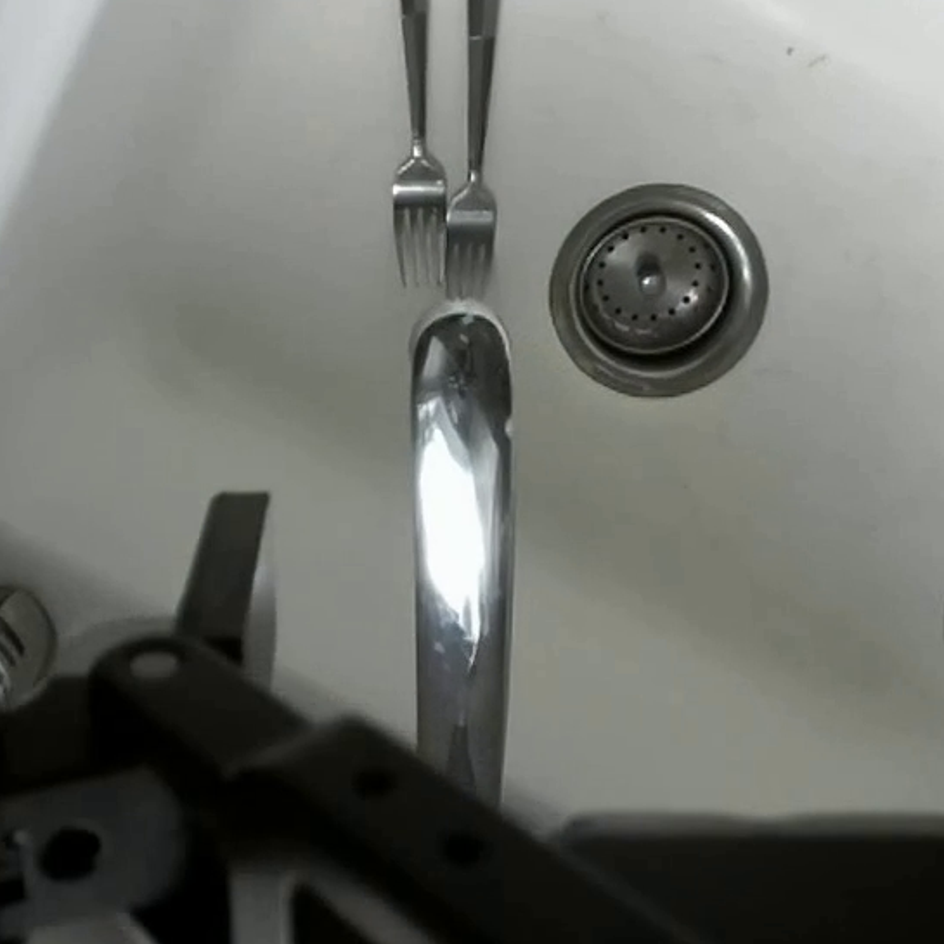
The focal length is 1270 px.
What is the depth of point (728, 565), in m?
0.697
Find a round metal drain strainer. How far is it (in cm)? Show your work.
Pixel: (653, 284)
Endpoints: (581, 286), (726, 286)
Size in pixels = 726 - 581 = 145 px
Actual size ≈ 7.7 cm
Distance from the camera = focal length × actual size / size in pixels = 1270 × 7.7 / 145 = 67.4 cm
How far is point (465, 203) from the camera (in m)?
0.663
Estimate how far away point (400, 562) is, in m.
0.699
